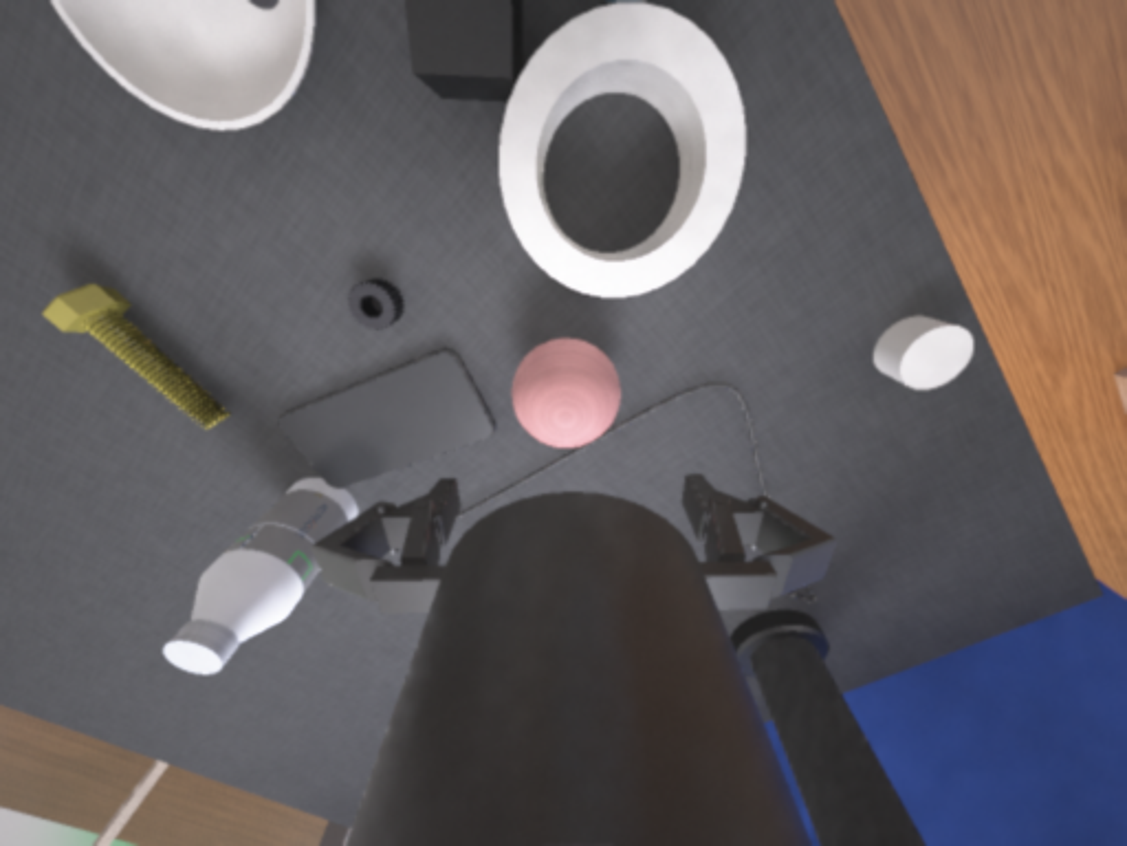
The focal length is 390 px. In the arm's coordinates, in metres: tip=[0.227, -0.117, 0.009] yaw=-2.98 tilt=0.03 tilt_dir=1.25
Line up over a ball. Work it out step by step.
Ball: at (566, 393)
Where the gripper would land: (571, 422)
Offset right in the picture ≈ -0.002 m
Offset up in the picture ≈ 0.017 m
Picture right, in the arm's axes = (cos(yaw), sin(yaw)) = (cos(-2.98), sin(-2.98)) = (-0.987, -0.161)
Picture up, in the arm's axes = (-sin(yaw), cos(yaw)) = (0.161, -0.987)
Move = offset right × picture right + offset up × picture up = -0.002 × (-0.987, -0.161) + 0.017 × (0.161, -0.987) = (0.005, -0.016) m
Goal = tip + move = (0.227, -0.117) + (0.005, -0.016) = (0.232, -0.133) m
Distance to move = √(0.005² + (-0.016)²) = 0.017 m
Lined up to begin with (within 0.02 m)? 0.017 < 0.02, so yes
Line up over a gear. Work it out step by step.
Gear: at (368, 309)
Where the gripper would land: (571, 422)
Offset right in the picture ≈ -0.126 m
Offset up in the picture ≈ 0.051 m
Picture right, in the arm's axes = (cos(yaw), sin(yaw)) = (cos(-2.98), sin(-2.98)) = (-0.987, -0.161)
Picture up, in the arm's axes = (-sin(yaw), cos(yaw)) = (0.161, -0.987)
Move = offset right × picture right + offset up × picture up = -0.126 × (-0.987, -0.161) + 0.051 × (0.161, -0.987) = (0.133, -0.030) m
Goal = tip + move = (0.227, -0.117) + (0.133, -0.030) = (0.360, -0.147) m
Distance to move = √(0.133² + (-0.030)²) = 0.136 m
Lined up to begin with (within 0.02 m)? 0.136 ≥ 0.02, so no
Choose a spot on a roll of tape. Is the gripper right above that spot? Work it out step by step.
Roll of tape: at (650, 73)
Where the gripper would land: (571, 422)
Offset right in the picture ≈ 0.036 m
Offset up in the picture ≈ 0.153 m
Picture right, in the arm's axes = (cos(yaw), sin(yaw)) = (cos(-2.98), sin(-2.98)) = (-0.987, -0.161)
Picture up, in the arm's axes = (-sin(yaw), cos(yaw)) = (0.161, -0.987)
Move = offset right × picture right + offset up × picture up = 0.036 × (-0.987, -0.161) + 0.153 × (0.161, -0.987) = (-0.011, -0.157) m
Goal = tip + move = (0.227, -0.117) + (-0.011, -0.157) = (0.216, -0.274) m
Distance to move = √((-0.011)² + (-0.157)²) = 0.157 m
Lined up (within 0.02 m)? 0.157 ≥ 0.02, so no
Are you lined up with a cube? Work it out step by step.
Cube: at (467, 47)
Where the gripper would land: (571, 422)
Offset right in the picture ≈ -0.040 m
Offset up in the picture ≈ 0.163 m
Picture right, in the arm's axes = (cos(yaw), sin(yaw)) = (cos(-2.98), sin(-2.98)) = (-0.987, -0.161)
Picture up, in the arm's axes = (-sin(yaw), cos(yaw)) = (0.161, -0.987)
Move = offset right × picture right + offset up × picture up = -0.040 × (-0.987, -0.161) + 0.163 × (0.161, -0.987) = (0.066, -0.154) m
Goal = tip + move = (0.227, -0.117) + (0.066, -0.154) = (0.293, -0.271) m
Distance to move = √(0.066² + (-0.154)²) = 0.168 m
Lined up (within 0.02 m)? 0.168 ≥ 0.02, so no
